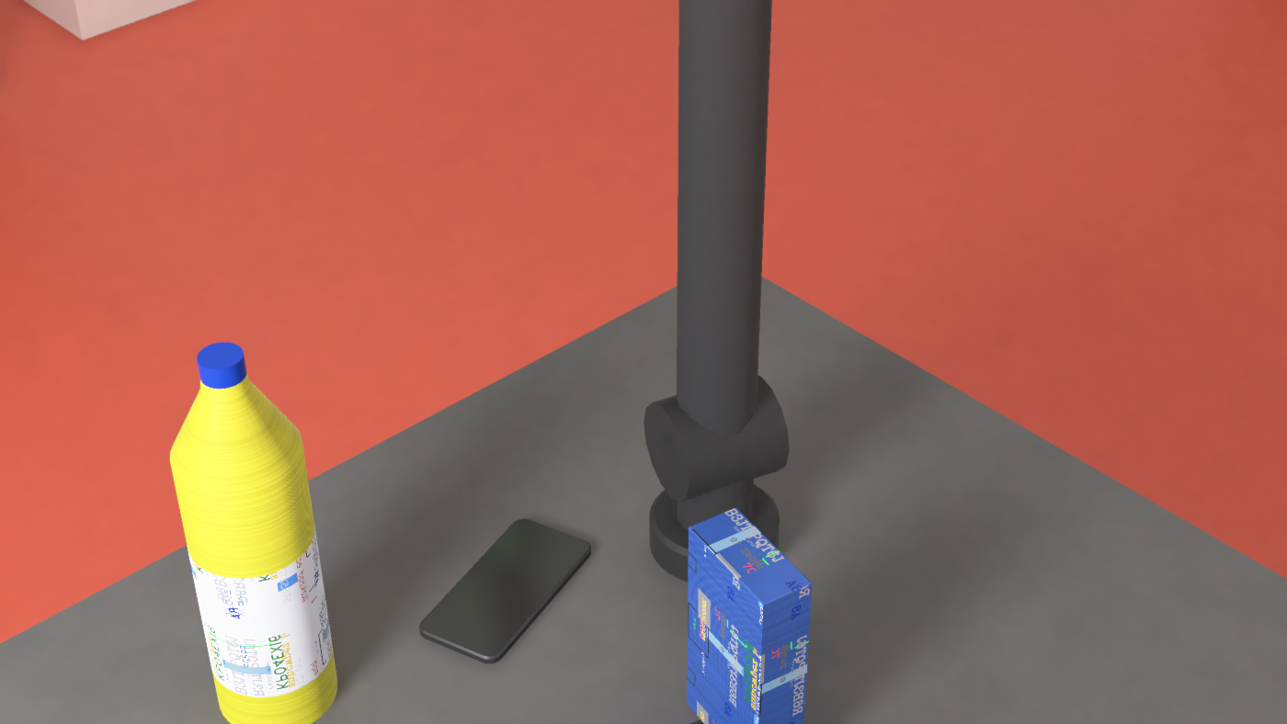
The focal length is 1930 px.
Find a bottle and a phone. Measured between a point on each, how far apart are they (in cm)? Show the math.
Bottle: at (253, 548), depth ≈ 129.6 cm
Phone: at (505, 591), depth ≈ 151.0 cm
Offset in the image plane ≈ 16.3 cm
Depth offset = 151.0 − 129.6 = 21.4 cm
Straight-line distance = √(offset in the image plane² + depth offset²) = √(16.3² + 21.4²) = 26.9 cm
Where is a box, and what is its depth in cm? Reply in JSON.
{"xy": [745, 626], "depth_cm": 128.9}
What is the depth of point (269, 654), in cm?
135.5
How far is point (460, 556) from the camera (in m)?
1.555
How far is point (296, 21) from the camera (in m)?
3.660
